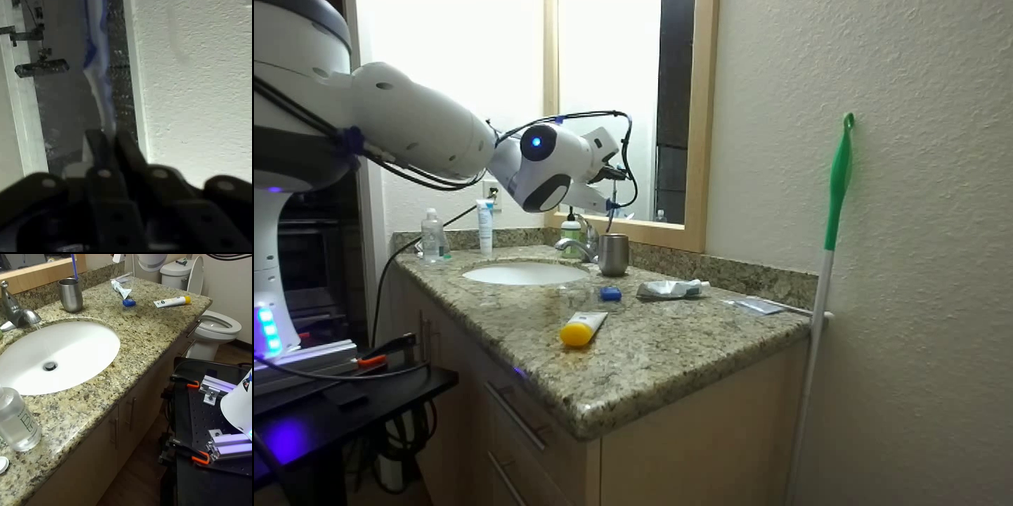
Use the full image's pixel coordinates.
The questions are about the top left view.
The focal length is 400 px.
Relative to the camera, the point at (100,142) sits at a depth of 0.5 ft.
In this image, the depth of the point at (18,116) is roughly 7.4 ft.
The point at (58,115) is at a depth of 7.6 ft.
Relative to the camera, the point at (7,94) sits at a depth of 7.3 ft.
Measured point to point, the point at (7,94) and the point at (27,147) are 1.1 ft apart.
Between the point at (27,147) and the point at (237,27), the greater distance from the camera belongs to the point at (27,147).
